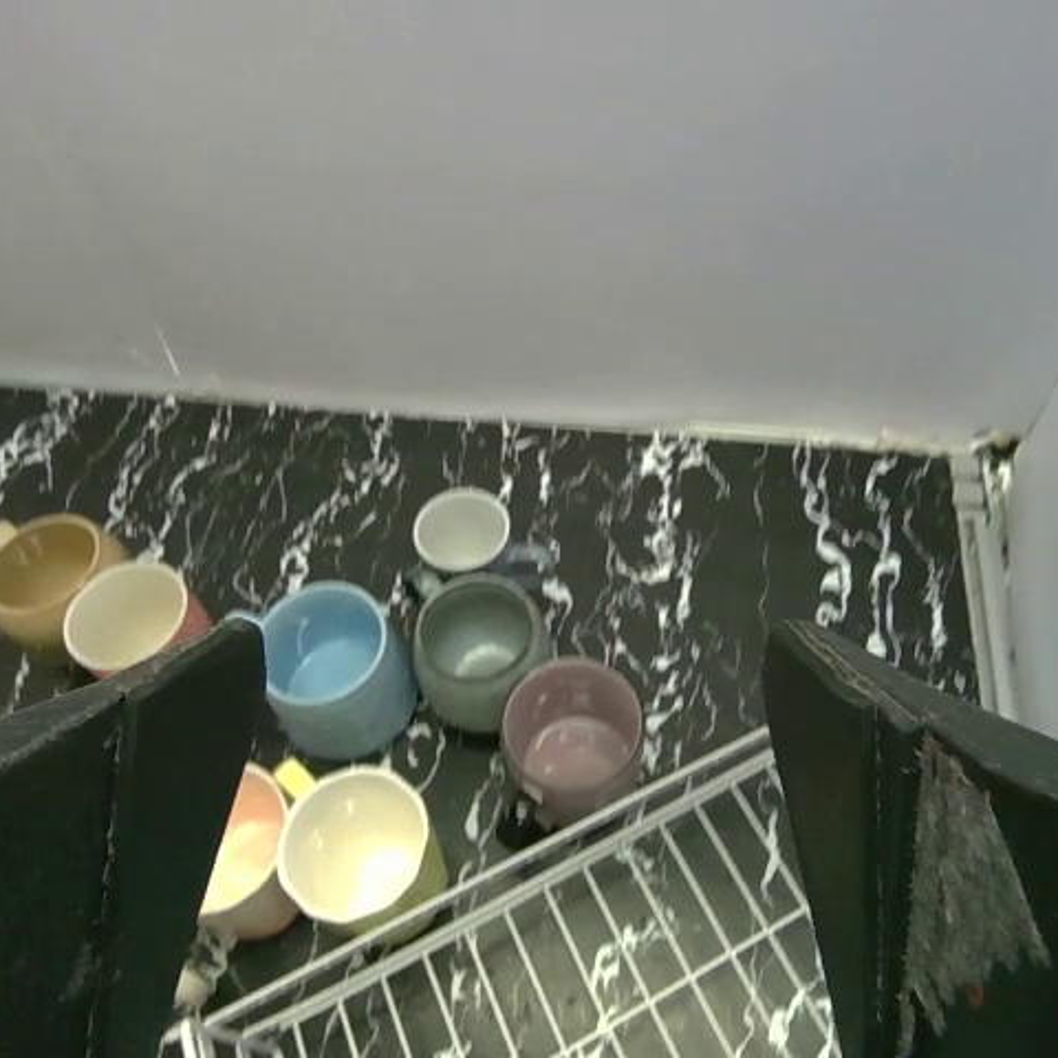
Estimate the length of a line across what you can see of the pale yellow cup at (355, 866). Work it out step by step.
True span ≈ 8.0 cm
Opposite edges: (305, 911), (424, 806)
Apparent span = √((424 − 305)² + (911 − 806)²) = 159 px
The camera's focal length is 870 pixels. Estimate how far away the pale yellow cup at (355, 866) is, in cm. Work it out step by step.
Depth = focal length × true span ÷ apparent span = 870 × 8.0 ÷ 159 = 43.8 cm
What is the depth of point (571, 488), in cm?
74.8
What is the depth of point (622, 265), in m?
0.674
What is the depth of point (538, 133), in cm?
60.2
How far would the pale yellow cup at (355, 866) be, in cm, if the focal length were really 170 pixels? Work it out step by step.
Depth = focal length × true span ÷ apparent span = 170 × 8.0 ÷ 159 = 8.6 cm
